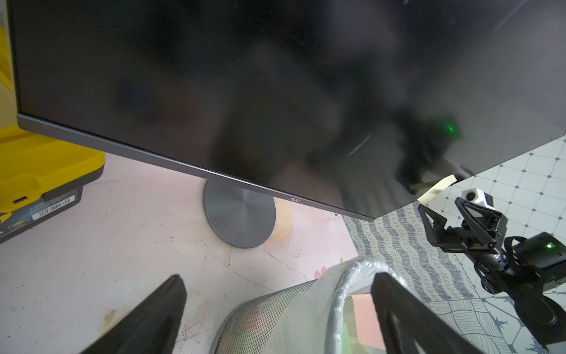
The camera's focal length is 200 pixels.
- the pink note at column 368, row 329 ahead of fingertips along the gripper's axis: 9.9cm
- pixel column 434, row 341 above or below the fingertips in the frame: below
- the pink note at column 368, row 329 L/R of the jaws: right
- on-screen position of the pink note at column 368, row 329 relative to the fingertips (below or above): below
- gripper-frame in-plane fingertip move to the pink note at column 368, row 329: 13.0cm right, then 23.4cm down
